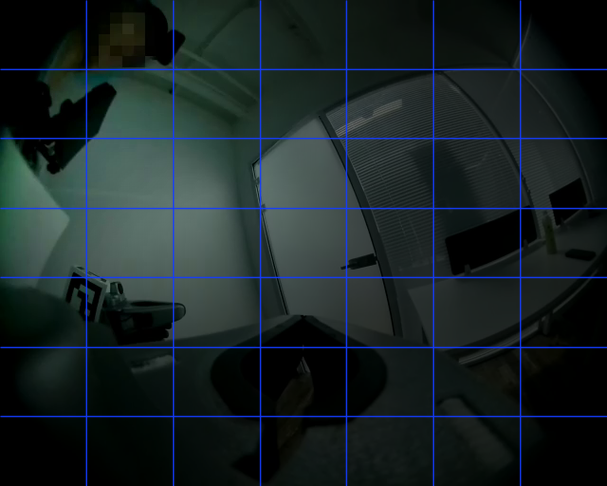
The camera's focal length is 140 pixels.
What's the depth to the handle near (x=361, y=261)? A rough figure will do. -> 836 millimeters
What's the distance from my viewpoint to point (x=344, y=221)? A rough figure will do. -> 986 millimeters
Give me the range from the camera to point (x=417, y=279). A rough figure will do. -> 736 millimeters
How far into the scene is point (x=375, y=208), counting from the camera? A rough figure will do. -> 872 millimeters
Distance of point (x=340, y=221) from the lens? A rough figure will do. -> 1003 millimeters
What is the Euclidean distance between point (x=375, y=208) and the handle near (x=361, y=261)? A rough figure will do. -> 363 millimeters
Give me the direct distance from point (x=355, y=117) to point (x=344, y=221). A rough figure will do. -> 874 millimeters
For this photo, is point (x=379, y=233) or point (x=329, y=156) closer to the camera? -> point (x=379, y=233)
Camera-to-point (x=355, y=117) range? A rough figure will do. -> 893 millimeters
